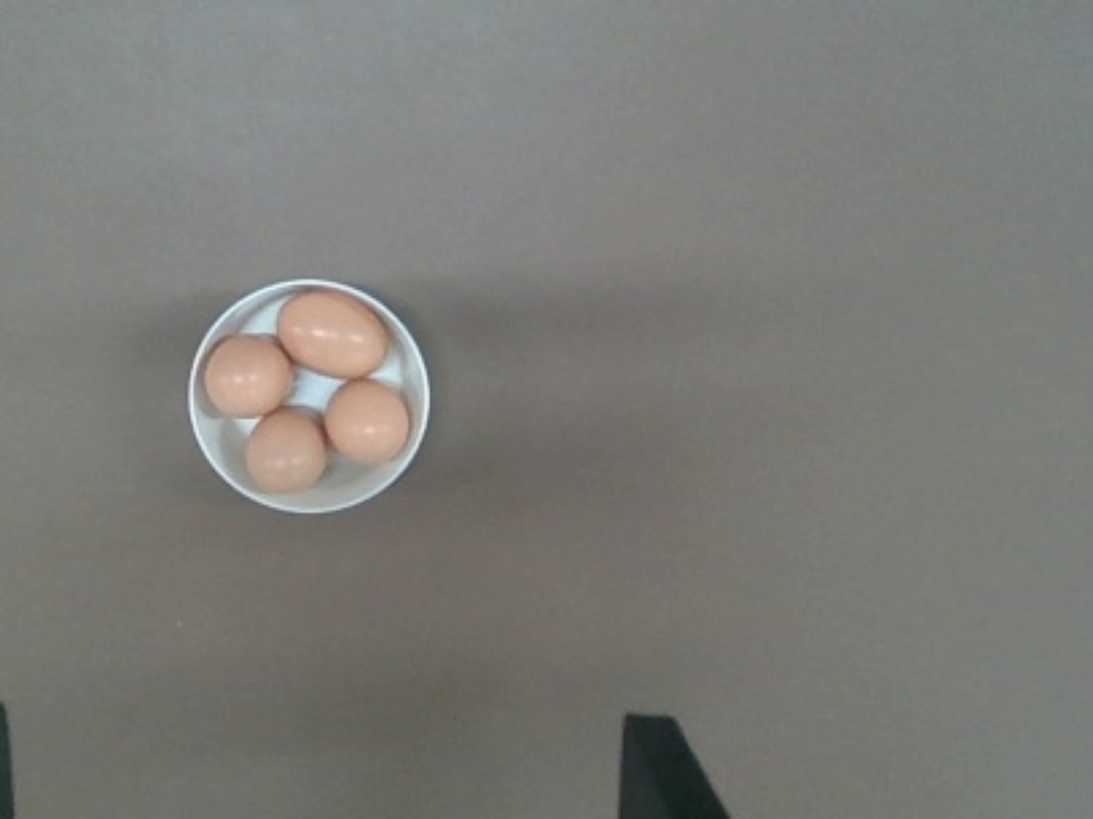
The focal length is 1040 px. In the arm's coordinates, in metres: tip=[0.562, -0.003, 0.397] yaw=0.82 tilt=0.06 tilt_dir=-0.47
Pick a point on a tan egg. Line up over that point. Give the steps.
Tan egg: pixel (366, 414)
Going straight down, the gripper lands at: (352, 353)
Error right in the image ≈ 0.007 m
Error up in the image ≈ -0.031 m
Image right, in the arm's axes = (cos(yaw), sin(yaw)) = (cos(0.82), sin(0.82)) = (0.682, 0.731)
Image up, in the arm's axes = (-sin(yaw), cos(yaw)) = (-0.731, 0.682)
Move = error right · image right + error up · image up = 0.007 · (0.682, 0.731) + (-0.031) · (-0.731, 0.682) = (0.027, -0.016) m
Target = tip + move = (0.562, -0.003) + (0.027, -0.016) = (0.589, -0.019) m
Length of the move = √(0.027² + (-0.016)²) = 0.031 m
Lined up before the move (within 0.02 m)? 0.031 ≥ 0.02, so no
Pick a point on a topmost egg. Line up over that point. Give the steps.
Topmost egg: pixel (328, 328)
Going straight down, the gripper lands at: (352, 353)
Error right in the image ≈ -0.011 m
Error up in the image ≈ 0.012 m
Image right, in the arm's axes = (cos(yaw), sin(yaw)) = (cos(0.82), sin(0.82)) = (0.682, 0.731)
Image up, in the arm's axes = (-sin(yaw), cos(yaw)) = (-0.731, 0.682)
Move = error right · image right + error up · image up = -0.011 · (0.682, 0.731) + 0.012 · (-0.731, 0.682) = (-0.016, 0.000) m
Target = tip + move = (0.562, -0.003) + (-0.016, 0.000) = (0.546, -0.003) m
Length of the move = √((-0.016)² + 0.000²) = 0.016 m
Lined up before the move (within 0.02 m)? 0.016 < 0.02, so yes
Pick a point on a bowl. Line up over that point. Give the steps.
Bowl: pixel (221, 436)
Going straight down, the gripper lands at: (352, 353)
Error right in the image ≈ -0.068 m
Error up in the image ≈ -0.044 m
Image right, in the arm's axes = (cos(yaw), sin(yaw)) = (cos(0.82), sin(0.82)) = (0.682, 0.731)
Image up, in the arm's axes = (-sin(yaw), cos(yaw)) = (-0.731, 0.682)
Move = error right · image right + error up · image up = -0.068 · (0.682, 0.731) + (-0.044) · (-0.731, 0.682) = (-0.014, -0.080) m
Target = tip + move = (0.562, -0.003) + (-0.014, -0.080) = (0.548, -0.083) m
Length of the move = √((-0.014)² + (-0.080)²) = 0.081 m
Lined up before the move (within 0.02 m)? 0.081 ≥ 0.02, so no
